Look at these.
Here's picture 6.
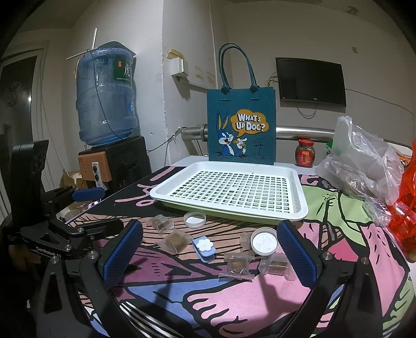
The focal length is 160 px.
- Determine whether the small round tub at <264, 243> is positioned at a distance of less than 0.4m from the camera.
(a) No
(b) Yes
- (b) Yes
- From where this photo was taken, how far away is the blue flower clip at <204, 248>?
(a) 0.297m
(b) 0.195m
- (b) 0.195m
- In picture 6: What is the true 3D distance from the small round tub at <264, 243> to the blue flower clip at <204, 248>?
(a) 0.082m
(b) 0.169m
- (a) 0.082m
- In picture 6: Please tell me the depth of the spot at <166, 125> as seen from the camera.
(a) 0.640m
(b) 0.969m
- (a) 0.640m
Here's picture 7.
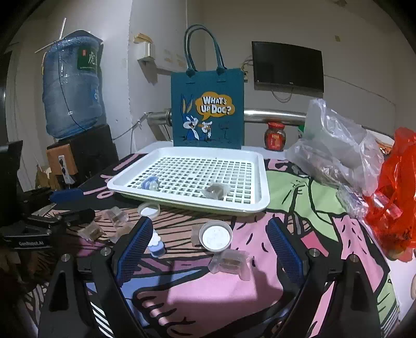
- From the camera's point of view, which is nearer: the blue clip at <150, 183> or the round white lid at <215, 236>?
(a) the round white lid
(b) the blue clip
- (a) the round white lid
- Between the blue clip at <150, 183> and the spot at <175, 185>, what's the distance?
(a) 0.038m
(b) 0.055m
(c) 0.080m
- (b) 0.055m
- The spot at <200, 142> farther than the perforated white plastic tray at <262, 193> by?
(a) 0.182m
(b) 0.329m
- (b) 0.329m
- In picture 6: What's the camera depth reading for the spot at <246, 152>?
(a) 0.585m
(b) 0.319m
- (a) 0.585m
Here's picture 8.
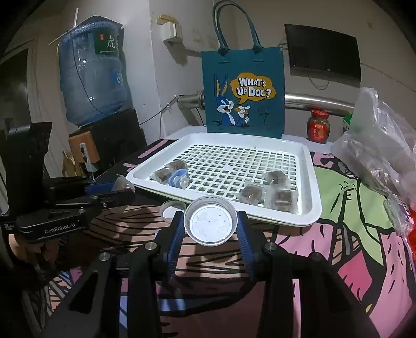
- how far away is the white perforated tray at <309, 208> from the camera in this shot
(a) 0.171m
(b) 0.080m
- (a) 0.171m
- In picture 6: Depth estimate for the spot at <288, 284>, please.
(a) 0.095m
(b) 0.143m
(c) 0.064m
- (b) 0.143m
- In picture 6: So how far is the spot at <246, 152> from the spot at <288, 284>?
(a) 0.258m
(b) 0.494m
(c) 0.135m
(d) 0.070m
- (b) 0.494m
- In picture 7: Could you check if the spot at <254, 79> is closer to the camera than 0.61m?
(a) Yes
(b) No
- (b) No
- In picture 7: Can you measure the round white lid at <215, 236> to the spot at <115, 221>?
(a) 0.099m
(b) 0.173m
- (b) 0.173m
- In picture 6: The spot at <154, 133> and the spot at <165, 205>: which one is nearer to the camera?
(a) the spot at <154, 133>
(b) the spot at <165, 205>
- (b) the spot at <165, 205>
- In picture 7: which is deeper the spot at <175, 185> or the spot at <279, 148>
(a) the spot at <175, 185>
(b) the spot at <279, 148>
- (b) the spot at <279, 148>
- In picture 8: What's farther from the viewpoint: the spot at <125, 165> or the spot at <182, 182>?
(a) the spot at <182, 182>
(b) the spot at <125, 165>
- (b) the spot at <125, 165>
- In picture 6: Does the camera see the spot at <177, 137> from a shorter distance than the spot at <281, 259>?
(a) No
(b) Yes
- (a) No
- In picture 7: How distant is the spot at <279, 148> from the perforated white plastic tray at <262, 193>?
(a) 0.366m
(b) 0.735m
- (a) 0.366m
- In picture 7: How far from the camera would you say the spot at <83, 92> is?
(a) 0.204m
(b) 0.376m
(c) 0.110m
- (b) 0.376m
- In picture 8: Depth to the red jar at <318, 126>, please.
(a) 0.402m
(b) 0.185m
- (a) 0.402m
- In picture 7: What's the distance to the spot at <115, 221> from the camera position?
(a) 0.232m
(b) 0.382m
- (a) 0.232m
